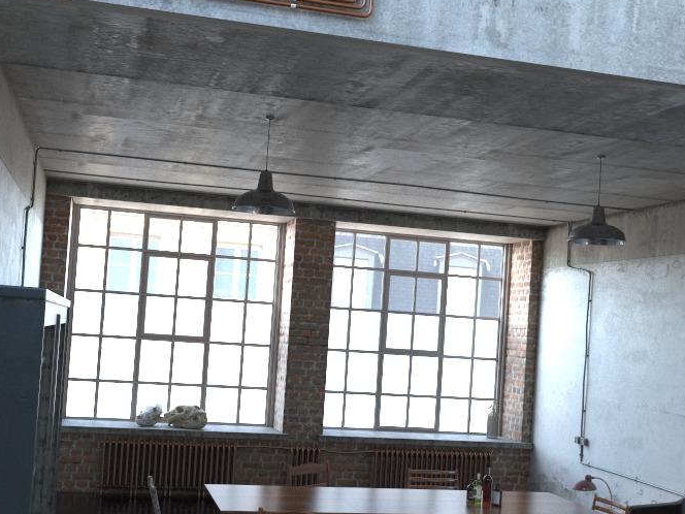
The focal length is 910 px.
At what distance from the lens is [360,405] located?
43.1 feet

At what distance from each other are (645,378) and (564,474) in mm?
2185

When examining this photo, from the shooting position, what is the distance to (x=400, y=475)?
12.2 metres

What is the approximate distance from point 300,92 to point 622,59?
1568 millimetres

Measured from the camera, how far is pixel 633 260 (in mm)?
10863

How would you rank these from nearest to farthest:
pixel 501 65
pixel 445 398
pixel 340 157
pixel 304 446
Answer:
pixel 501 65
pixel 340 157
pixel 304 446
pixel 445 398

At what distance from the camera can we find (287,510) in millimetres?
6586

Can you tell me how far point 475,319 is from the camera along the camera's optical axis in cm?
1363

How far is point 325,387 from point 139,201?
3451 millimetres

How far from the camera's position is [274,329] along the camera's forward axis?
12.8 meters

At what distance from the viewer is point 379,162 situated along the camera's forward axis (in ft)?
29.6

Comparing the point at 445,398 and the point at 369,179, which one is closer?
the point at 369,179

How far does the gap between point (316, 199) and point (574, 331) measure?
380 cm

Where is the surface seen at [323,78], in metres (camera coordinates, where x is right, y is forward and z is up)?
(-0.09, 4.44, 0.85)

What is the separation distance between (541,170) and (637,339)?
288 cm

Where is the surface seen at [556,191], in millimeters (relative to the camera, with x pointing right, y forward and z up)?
(2329, 10069, 709)

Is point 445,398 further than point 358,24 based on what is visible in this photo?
Yes

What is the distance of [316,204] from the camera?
1225 cm

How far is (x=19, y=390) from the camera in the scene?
2881mm

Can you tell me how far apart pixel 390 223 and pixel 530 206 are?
6.70 feet

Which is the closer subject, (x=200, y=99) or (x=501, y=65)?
(x=501, y=65)

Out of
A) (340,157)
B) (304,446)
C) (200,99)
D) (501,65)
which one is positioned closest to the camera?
(501,65)

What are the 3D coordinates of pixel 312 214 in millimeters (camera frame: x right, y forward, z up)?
(-407, 12222, 567)
